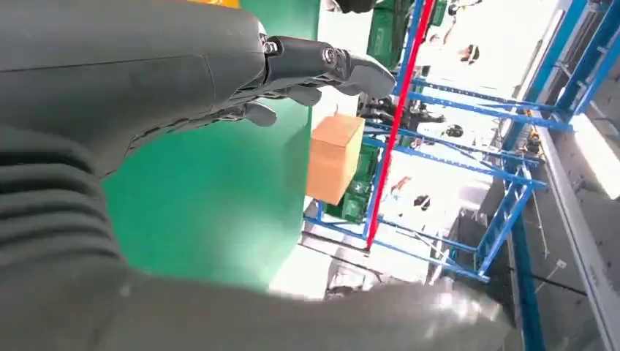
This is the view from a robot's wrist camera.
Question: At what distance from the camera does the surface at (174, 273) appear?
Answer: From where the picture was taken, the surface at (174, 273) is about 47.9cm away.

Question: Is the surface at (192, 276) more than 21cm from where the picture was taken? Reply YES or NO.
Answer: YES

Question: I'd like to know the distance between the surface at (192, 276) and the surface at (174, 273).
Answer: In the real scene, the surface at (192, 276) and the surface at (174, 273) are separated by 5.3cm, point to point.

